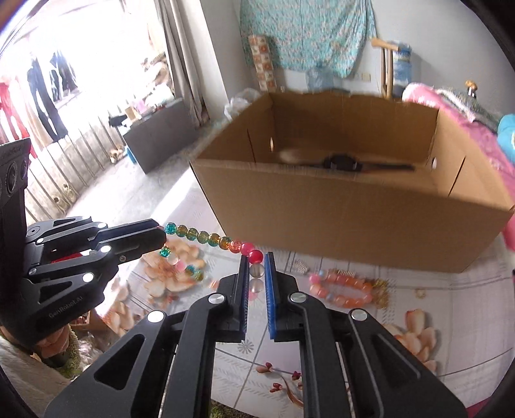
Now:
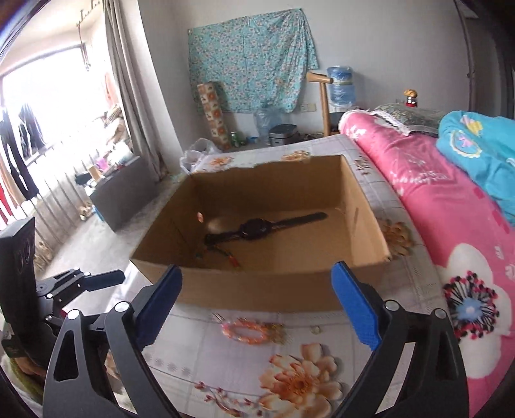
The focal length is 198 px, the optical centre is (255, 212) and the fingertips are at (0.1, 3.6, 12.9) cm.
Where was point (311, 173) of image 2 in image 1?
[408, 118]
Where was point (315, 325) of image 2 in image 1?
[418, 288]
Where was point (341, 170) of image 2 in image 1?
[438, 122]
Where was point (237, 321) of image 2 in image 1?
[330, 273]
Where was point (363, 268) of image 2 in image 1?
[488, 210]
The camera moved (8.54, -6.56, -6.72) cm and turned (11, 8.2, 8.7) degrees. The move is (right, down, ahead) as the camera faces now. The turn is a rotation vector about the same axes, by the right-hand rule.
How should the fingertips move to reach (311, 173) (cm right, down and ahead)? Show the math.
Same point in image 1: (408, 118)
Lens distortion: too large to triangulate
Depth by eye ~ 34.3 cm
Right of the camera ~ 10.0 cm
Down from the camera ~ -7.0 cm
Offset = (right, down, depth) - fingertips = (10.0, -7.0, 34.3) - (0.1, 3.6, 12.9) = (9.9, -10.6, 21.4) cm
Between the fingers? no
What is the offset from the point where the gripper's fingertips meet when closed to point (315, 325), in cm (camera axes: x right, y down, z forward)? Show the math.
Same point in image 1: (418, 288)
Lens distortion: too large to triangulate
Depth by eye ~ 21.9 cm
Right of the camera ~ 7.8 cm
Down from the camera ~ 14.8 cm
Offset = (right, down, depth) - fingertips = (7.8, 14.8, 21.9) - (0.1, 3.6, 12.9) = (7.7, 11.2, 9.0) cm
Between the fingers? no
